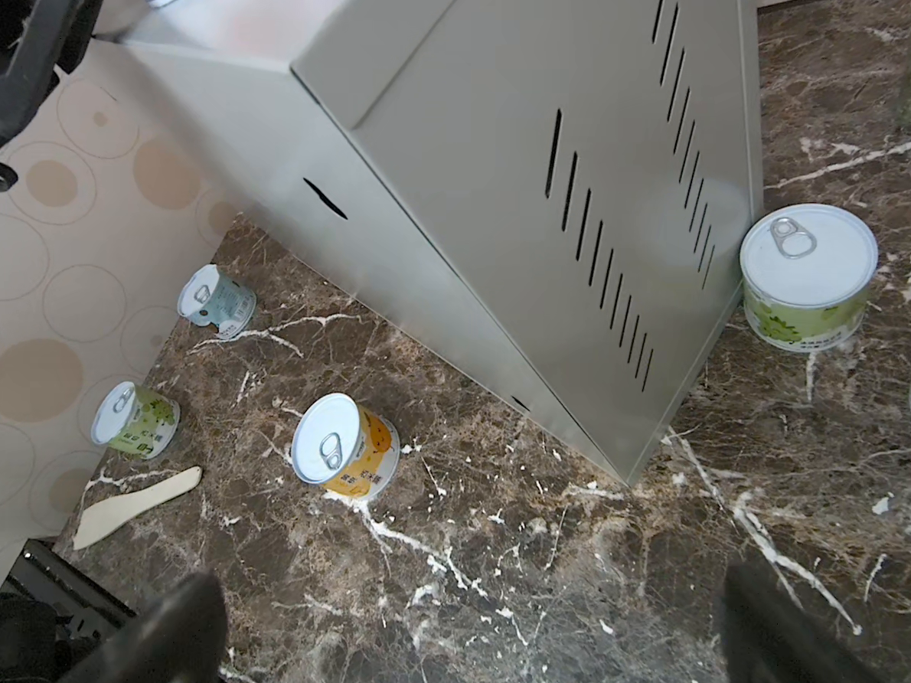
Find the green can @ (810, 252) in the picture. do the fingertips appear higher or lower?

Lower

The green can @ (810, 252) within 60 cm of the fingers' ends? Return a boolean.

True

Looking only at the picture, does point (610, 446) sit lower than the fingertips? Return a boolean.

False

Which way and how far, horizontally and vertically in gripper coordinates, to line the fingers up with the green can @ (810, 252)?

22.5 cm right; 3.6 cm down

